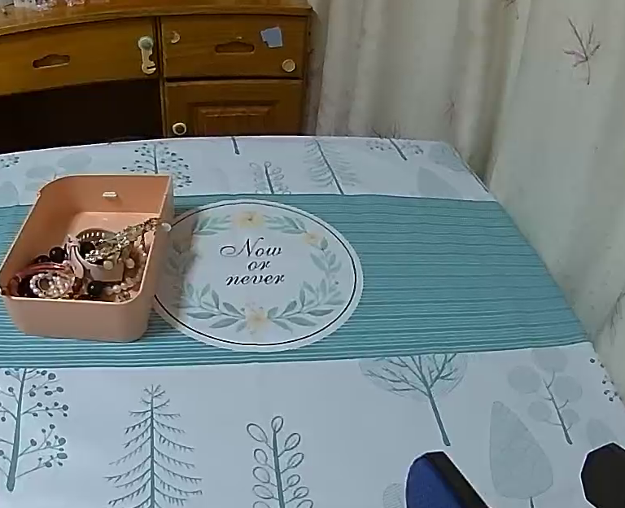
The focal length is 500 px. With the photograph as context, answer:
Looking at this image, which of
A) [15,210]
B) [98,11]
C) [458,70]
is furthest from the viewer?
[98,11]

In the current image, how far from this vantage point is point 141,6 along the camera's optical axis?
3.222ft

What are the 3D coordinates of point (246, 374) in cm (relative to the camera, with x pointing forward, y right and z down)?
(36.9, -4.9, 9.0)

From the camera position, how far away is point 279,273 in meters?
0.460

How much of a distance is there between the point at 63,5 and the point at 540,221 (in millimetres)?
1105

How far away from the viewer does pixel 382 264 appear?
1.613 ft

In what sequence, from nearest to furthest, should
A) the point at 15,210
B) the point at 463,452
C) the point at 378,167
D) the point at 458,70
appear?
the point at 463,452 < the point at 15,210 < the point at 378,167 < the point at 458,70

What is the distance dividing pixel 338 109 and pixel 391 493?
0.855m

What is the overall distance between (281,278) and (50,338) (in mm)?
210

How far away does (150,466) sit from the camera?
0.979ft

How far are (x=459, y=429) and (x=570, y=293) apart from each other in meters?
0.260

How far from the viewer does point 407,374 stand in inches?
15.49

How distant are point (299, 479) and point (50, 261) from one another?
0.292 m

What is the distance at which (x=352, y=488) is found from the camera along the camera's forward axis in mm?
311

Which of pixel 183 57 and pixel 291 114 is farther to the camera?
pixel 291 114

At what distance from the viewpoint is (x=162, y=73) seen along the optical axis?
107.3 centimetres

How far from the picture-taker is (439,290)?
47.7 cm

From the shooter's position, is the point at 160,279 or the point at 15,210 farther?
the point at 15,210

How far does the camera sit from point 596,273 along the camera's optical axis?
48.6cm

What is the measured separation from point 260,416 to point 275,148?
15.34 inches

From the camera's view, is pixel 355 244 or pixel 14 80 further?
pixel 14 80

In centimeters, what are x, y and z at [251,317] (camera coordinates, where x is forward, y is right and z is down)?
(41.4, -5.1, 5.3)

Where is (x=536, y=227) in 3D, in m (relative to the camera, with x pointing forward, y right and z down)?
(0.559, 0.271, -0.037)
